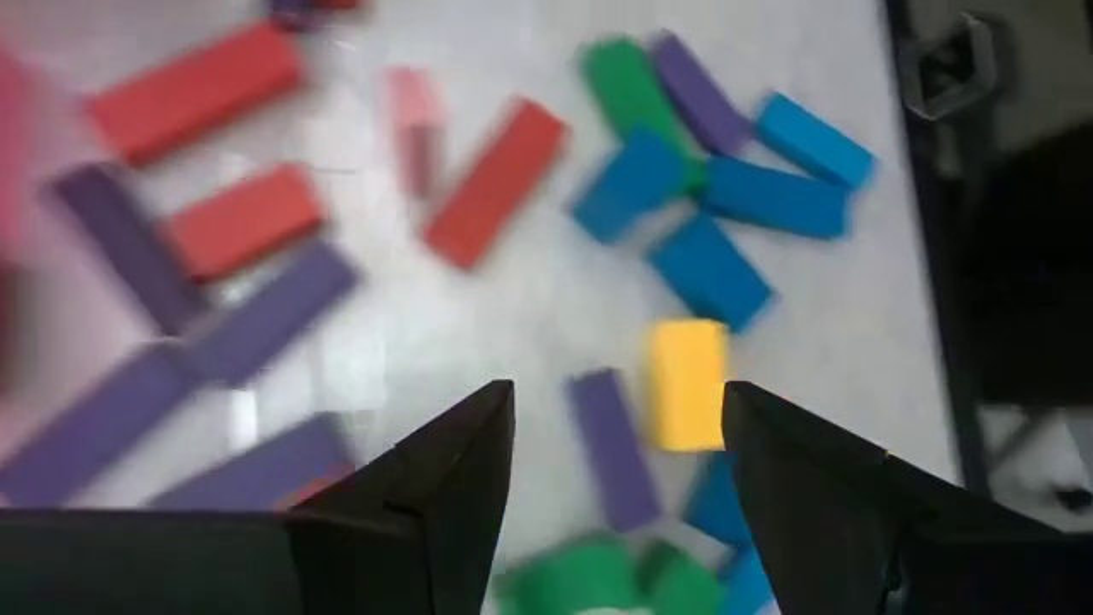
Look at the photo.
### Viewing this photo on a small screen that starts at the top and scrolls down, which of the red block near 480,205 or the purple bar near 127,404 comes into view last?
the purple bar

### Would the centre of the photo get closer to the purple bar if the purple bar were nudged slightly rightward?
yes

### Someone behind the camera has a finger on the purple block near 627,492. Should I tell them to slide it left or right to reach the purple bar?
left

